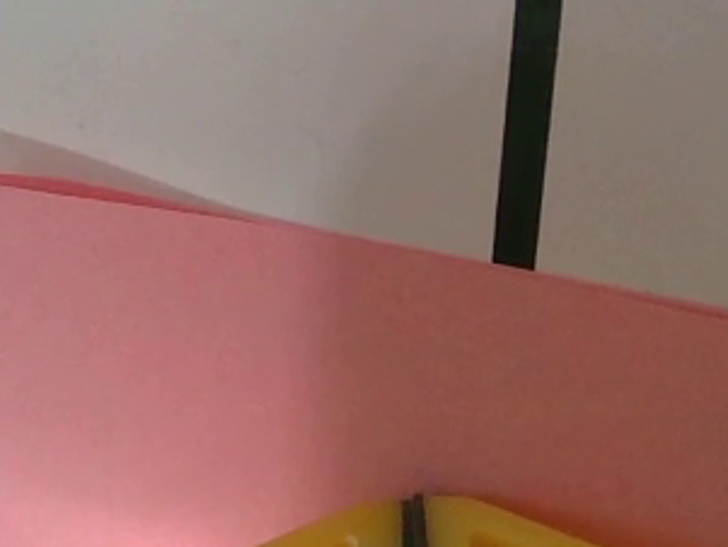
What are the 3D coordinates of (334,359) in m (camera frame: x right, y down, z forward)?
(-0.003, 0.008, 0.094)

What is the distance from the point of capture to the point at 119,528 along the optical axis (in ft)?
0.372

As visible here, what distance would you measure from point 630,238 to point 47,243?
0.063 m

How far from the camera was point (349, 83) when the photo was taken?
0.086 metres

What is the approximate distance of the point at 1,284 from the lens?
0.111 metres

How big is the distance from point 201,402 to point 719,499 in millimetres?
52

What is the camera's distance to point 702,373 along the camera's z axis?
79mm

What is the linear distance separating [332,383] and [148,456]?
2.6 centimetres

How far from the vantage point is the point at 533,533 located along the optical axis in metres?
0.082

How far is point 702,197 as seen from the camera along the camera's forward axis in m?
0.075

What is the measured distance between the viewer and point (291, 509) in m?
0.101

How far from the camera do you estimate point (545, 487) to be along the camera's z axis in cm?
8.8

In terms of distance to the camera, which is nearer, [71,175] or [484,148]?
[484,148]

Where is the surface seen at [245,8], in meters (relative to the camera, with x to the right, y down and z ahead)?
(-0.011, -0.025, 0.088)

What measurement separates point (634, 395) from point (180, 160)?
49 mm
